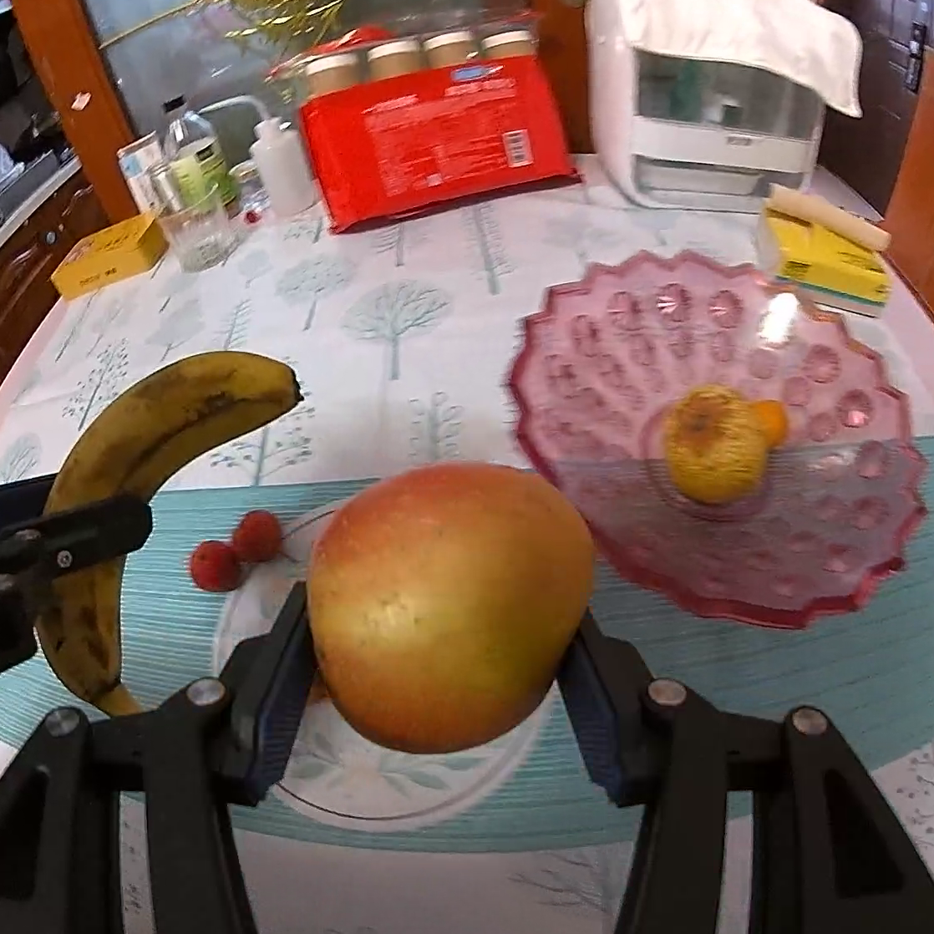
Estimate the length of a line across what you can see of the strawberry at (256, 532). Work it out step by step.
True size ≈ 3.2 cm
Opposite edges: (256, 510), (256, 562)
Apparent size = 562 - 510 = 52 px
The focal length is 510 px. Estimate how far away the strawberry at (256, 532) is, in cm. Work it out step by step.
Distance from the camera = focal length · true size / apparent size = 510 · 3.2 / 52 = 31.4 cm
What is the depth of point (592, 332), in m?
0.329
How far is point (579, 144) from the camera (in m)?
0.585
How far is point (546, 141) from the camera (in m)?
0.484
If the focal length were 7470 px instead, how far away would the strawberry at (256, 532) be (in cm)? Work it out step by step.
Distance from the camera = focal length · true size / apparent size = 7470 · 3.2 / 52 = 459.7 cm
